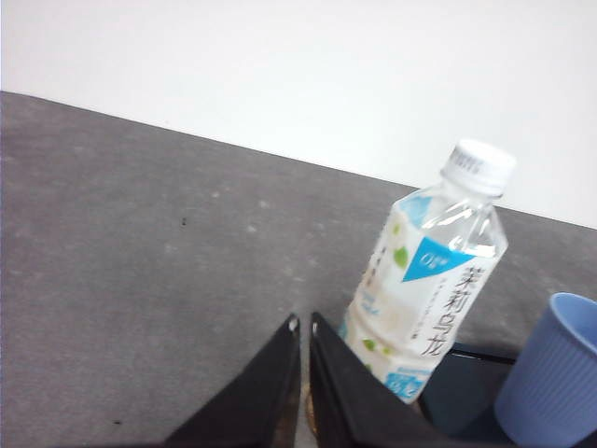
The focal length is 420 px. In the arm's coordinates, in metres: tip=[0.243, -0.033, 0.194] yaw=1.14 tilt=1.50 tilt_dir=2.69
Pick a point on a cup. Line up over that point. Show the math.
Cup: at (554, 373)
Where the gripper would land: below the image
Offset right in the image ≈ 0.204 m
Offset up in the image ≈ 0.128 m
Image right, in the arm's axes = (cos(yaw), sin(yaw)) = (cos(1.14), sin(1.14)) = (0.418, 0.909)
Image up, in the arm's axes = (-sin(yaw), cos(yaw)) = (-0.909, 0.418)
Move = offset right × image right + offset up × image up = 0.204 × (0.418, 0.909) + 0.128 × (-0.909, 0.418) = (-0.031, 0.239) m
New position = tip + move = (0.243, -0.033) + (-0.031, 0.239) = (0.212, 0.206) m
Distance to move = √((-0.031)² + 0.239²) = 0.241 m
Already lined up (within 0.02 m)? 0.241 ≥ 0.02, so no
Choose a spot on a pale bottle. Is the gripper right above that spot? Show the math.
Pale bottle: at (424, 288)
Where the gripper would land: below the image
Offset right in the image ≈ 0.068 m
Offset up in the image ≈ 0.083 m
Image right, in the arm's axes = (cos(yaw), sin(yaw)) = (cos(1.14), sin(1.14)) = (0.418, 0.909)
Image up, in the arm's axes = (-sin(yaw), cos(yaw)) = (-0.909, 0.418)
Move = offset right × image right + offset up × image up = 0.068 × (0.418, 0.909) + 0.083 × (-0.909, 0.418) = (-0.047, 0.097) m
New position = tip + move = (0.243, -0.033) + (-0.047, 0.097) = (0.196, 0.064) m
Distance to move = √((-0.047)² + 0.097²) = 0.108 m
Lined up (within 0.02 m)? 0.108 ≥ 0.02, so no
